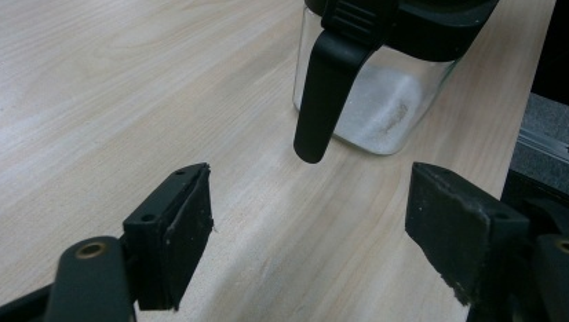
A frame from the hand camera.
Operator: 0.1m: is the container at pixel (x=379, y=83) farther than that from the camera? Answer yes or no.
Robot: yes
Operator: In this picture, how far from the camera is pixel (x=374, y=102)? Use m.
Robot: 0.145m
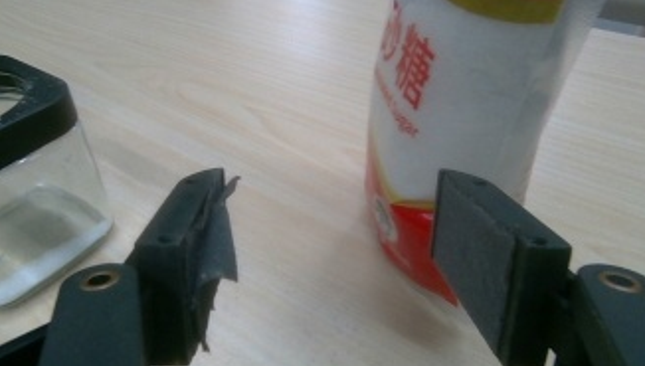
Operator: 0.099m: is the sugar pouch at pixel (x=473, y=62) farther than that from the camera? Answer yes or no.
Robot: yes
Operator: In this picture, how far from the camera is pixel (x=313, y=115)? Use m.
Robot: 0.313m
